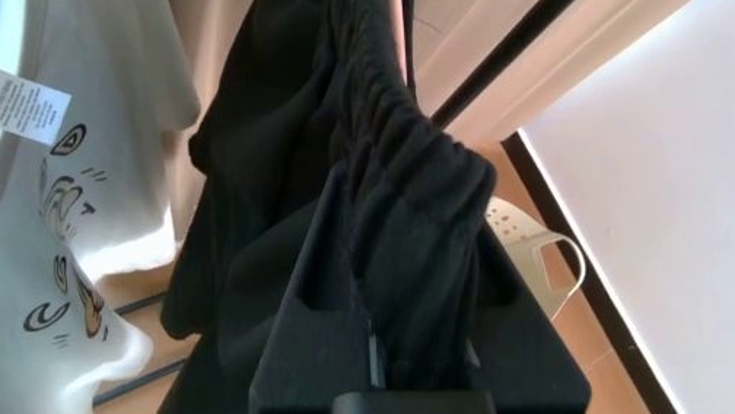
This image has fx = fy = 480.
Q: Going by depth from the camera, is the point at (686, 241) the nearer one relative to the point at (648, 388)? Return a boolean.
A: True
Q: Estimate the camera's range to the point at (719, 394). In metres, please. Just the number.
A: 1.3
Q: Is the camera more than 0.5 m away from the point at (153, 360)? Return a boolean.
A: True
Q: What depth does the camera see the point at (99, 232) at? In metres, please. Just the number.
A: 0.6
